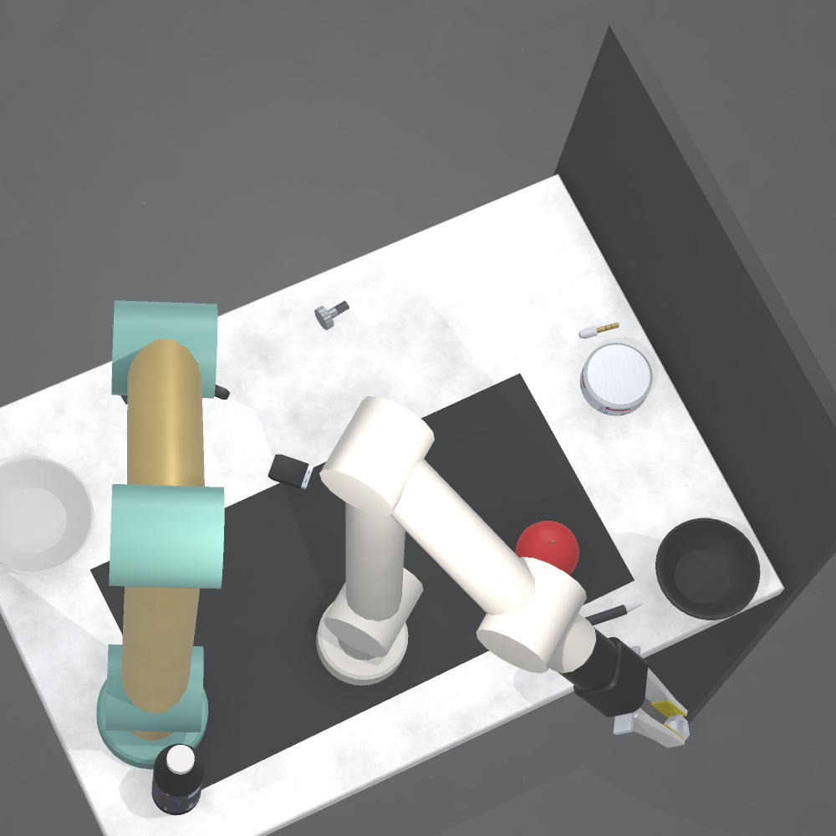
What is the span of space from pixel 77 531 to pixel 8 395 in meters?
0.849

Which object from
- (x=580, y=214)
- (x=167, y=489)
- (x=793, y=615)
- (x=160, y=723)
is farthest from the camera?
(x=793, y=615)

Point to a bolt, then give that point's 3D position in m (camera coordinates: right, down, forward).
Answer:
(329, 314), at (-0.106, -0.125, 3.410)

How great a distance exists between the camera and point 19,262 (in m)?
4.181

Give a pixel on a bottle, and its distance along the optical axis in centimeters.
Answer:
(177,779), 308.5 centimeters

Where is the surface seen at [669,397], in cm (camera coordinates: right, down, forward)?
(30.7, -2.5, 345.2)

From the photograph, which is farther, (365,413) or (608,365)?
(608,365)

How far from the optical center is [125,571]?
262.2 cm

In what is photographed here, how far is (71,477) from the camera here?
3.312 meters

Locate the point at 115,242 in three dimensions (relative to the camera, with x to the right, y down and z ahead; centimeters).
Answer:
(-45.0, -26.2, 420.8)

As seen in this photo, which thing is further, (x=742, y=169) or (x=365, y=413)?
(x=742, y=169)

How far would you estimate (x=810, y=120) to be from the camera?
4.403 m

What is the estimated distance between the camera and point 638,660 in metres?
2.914

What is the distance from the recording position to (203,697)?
3.227 meters

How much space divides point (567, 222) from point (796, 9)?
1.113 metres

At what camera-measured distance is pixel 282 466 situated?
3.359 metres

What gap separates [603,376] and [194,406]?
2.533ft

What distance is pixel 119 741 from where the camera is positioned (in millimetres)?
3199

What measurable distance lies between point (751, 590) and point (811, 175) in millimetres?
1196
